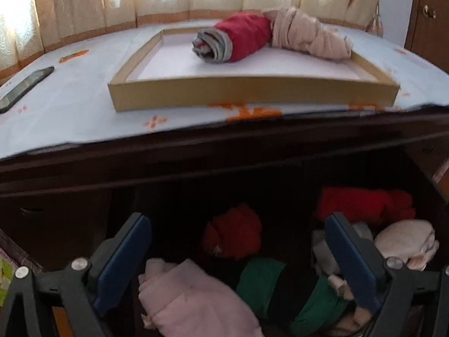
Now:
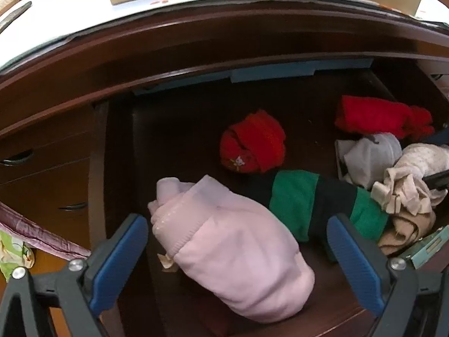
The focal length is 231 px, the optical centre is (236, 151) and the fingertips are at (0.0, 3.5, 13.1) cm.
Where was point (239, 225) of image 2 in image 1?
[205, 302]
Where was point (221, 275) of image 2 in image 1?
[185, 336]
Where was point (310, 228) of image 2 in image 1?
[269, 308]
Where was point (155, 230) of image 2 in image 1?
[140, 297]
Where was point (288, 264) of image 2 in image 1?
[245, 335]
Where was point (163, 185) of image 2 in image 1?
[150, 264]
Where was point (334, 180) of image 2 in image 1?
[301, 269]
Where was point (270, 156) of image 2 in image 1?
[245, 246]
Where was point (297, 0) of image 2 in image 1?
[265, 119]
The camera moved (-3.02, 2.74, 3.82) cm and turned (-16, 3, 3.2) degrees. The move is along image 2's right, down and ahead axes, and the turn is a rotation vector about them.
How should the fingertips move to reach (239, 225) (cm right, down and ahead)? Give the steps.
Same point in image 1: (205, 302)
Lens distortion: too large to triangulate
Estimated depth ~ 14.4 cm
Right of the camera ~ 0.2 cm
Down from the camera ~ 4.8 cm
From the fingertips = (right, down, depth) - fingertips = (0.2, 4.8, 14.4) - (0.0, 3.5, 13.1) = (0.2, 1.3, 1.3) cm
Between the fingers? maybe
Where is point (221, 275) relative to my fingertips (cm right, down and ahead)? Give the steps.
Same point in image 1: (185, 336)
Lens distortion: too large to triangulate
Estimated depth ~ 12.4 cm
Right of the camera ~ -0.9 cm
Down from the camera ~ 7.4 cm
From the fingertips = (right, down, depth) - fingertips = (-0.9, 7.4, 12.4) - (0.0, 3.5, 13.1) = (-0.9, 3.9, -0.7) cm
Between the fingers? no
